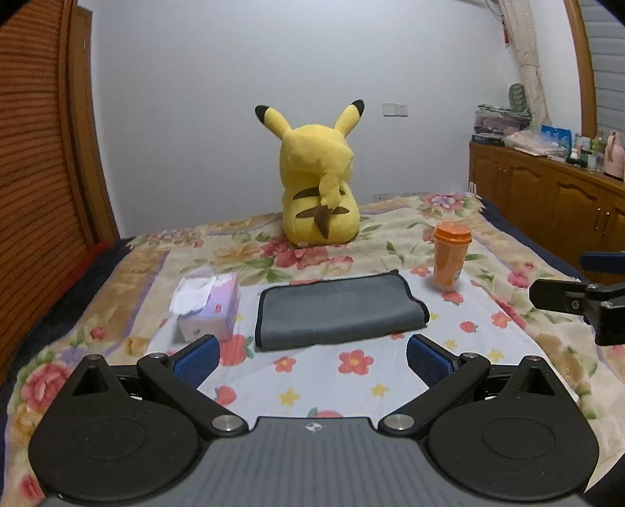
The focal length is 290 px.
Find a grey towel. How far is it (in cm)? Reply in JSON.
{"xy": [337, 309], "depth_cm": 54.6}
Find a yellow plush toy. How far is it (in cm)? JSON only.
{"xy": [318, 179], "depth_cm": 80.3}
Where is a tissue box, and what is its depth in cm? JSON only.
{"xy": [206, 307], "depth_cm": 49.0}
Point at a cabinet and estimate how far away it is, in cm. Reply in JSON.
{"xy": [547, 194], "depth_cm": 115.8}
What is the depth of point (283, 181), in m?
0.896
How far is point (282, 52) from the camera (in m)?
1.400
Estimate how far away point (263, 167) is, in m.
1.741
